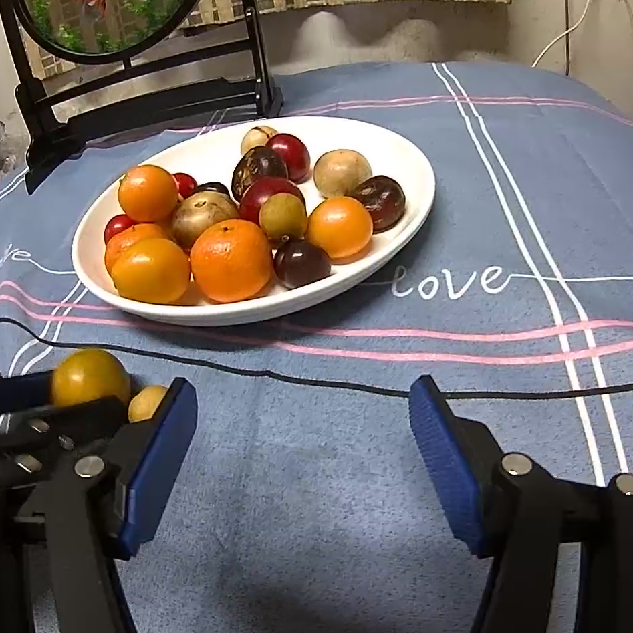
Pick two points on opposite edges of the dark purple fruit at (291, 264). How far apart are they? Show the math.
Physical size ≈ 2.7 cm
Opposite edges: (274, 270), (324, 253)
Apparent size = √((324 − 274)² + (270 − 253)²) = 53 px
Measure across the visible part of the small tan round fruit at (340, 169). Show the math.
Physical size ≈ 3.9 cm
Opposite edges: (317, 188), (360, 154)
Apparent size = √((360 − 317)² + (188 − 154)²) = 55 px
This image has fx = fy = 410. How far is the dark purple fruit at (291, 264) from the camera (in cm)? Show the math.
Distance from the camera = focal length × physical size ÷ apparent size = 410 × 2.7 ÷ 53 = 20.9 cm
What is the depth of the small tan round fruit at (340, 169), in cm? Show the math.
Distance from the camera = focal length × physical size ÷ apparent size = 410 × 3.9 ÷ 55 = 29.1 cm
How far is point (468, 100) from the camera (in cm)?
39.1
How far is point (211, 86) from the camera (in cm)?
45.4
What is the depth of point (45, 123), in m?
0.484
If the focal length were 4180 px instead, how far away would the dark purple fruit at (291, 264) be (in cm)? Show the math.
Distance from the camera = focal length × physical size ÷ apparent size = 4180 × 2.7 ÷ 53 = 212.9 cm
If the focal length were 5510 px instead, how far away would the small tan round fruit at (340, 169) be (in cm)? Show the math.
Distance from the camera = focal length × physical size ÷ apparent size = 5510 × 3.9 ÷ 55 = 390.7 cm
